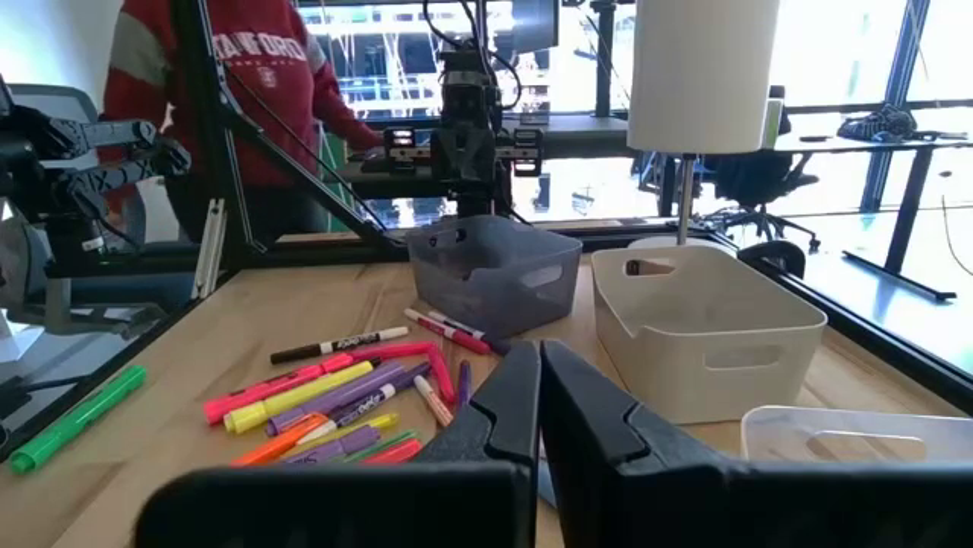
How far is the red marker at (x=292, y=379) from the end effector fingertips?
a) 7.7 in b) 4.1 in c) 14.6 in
c)
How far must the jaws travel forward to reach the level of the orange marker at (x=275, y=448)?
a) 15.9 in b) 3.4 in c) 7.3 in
c)
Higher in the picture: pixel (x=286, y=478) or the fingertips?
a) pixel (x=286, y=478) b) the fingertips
b)
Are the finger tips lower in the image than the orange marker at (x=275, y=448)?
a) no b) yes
a)
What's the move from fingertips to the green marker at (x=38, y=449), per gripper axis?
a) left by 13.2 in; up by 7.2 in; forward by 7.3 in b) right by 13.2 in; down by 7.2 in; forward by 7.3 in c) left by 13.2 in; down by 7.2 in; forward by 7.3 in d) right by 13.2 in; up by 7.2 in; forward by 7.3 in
c)
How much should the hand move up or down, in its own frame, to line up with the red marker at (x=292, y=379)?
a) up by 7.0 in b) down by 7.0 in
b)
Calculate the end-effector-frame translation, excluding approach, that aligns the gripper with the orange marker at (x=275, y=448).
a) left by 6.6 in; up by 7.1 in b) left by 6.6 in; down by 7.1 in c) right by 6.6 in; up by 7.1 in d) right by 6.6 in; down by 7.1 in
b)
